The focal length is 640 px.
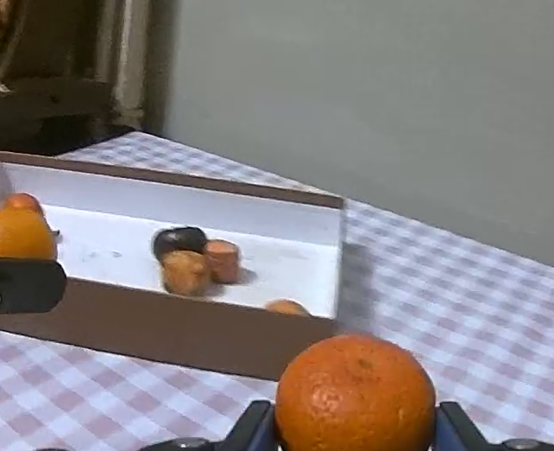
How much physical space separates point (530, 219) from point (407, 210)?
0.453ft

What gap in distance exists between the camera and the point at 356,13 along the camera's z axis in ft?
2.226

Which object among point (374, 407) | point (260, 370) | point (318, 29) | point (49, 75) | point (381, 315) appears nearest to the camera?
point (374, 407)

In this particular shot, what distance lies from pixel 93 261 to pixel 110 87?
1.342ft

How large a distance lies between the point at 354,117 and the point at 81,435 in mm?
499

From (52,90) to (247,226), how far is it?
0.359m

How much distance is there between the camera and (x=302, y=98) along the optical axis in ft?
2.448

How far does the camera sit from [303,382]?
138mm

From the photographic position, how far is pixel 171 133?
2.928 feet

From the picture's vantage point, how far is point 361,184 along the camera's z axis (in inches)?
28.40

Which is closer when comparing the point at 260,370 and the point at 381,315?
the point at 260,370

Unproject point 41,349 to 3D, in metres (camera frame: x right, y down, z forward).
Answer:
(-0.144, 0.073, 0.369)

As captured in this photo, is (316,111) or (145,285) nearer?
(145,285)

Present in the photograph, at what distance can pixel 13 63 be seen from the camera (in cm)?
75.2

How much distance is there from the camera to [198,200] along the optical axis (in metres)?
0.553

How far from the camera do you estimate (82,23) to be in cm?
82.2

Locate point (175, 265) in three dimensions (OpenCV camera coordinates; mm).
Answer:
(-71, 27, 444)

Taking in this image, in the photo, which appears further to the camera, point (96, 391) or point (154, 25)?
point (154, 25)

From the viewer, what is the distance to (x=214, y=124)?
839mm

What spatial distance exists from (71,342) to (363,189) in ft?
1.395

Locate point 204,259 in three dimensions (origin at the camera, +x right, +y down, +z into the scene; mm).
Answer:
(-51, 24, 455)

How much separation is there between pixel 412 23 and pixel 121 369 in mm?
466

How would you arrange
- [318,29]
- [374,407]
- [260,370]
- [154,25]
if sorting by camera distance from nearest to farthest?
[374,407]
[260,370]
[318,29]
[154,25]
